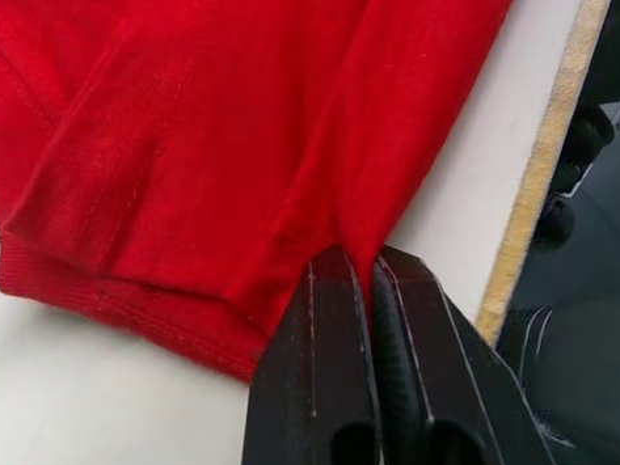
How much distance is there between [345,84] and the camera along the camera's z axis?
105 millimetres

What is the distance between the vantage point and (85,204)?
0.10 m

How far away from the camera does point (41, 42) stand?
0.400 ft

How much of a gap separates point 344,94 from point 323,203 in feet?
0.08

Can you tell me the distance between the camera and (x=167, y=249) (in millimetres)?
100

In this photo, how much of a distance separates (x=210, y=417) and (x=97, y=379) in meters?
0.02

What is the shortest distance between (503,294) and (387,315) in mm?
38

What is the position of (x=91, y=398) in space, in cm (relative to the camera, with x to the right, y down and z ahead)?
(-4.2, 3.2, 9.9)

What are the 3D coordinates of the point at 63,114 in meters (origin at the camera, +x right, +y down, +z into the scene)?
(-0.054, -0.026, 0.110)

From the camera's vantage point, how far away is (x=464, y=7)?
4.07 inches

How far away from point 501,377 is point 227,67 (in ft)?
0.28

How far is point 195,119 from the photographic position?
0.11 metres

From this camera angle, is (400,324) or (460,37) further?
(460,37)

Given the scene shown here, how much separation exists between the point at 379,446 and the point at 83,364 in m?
0.07

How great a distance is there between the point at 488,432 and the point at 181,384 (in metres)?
0.06

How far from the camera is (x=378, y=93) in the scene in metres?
0.10

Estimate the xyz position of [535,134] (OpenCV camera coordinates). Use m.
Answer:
(0.046, -0.020, 0.106)

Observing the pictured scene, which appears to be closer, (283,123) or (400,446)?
(400,446)

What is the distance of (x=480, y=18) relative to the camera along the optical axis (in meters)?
0.10

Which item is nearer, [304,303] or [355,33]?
[304,303]

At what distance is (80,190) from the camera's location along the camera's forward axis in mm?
100
